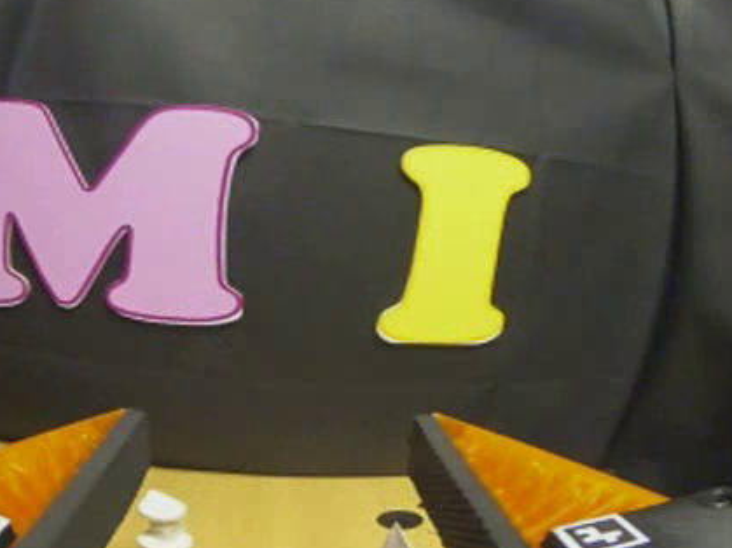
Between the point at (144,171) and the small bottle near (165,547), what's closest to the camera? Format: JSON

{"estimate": "small bottle near (165,547)"}

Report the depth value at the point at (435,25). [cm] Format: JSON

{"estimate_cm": 63.9}

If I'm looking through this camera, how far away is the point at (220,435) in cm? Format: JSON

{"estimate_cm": 67.3}

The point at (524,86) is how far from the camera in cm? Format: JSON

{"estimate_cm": 68.2}

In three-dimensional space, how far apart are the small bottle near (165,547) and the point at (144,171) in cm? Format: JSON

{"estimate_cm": 43.6}

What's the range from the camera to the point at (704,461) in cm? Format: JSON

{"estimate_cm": 69.4}

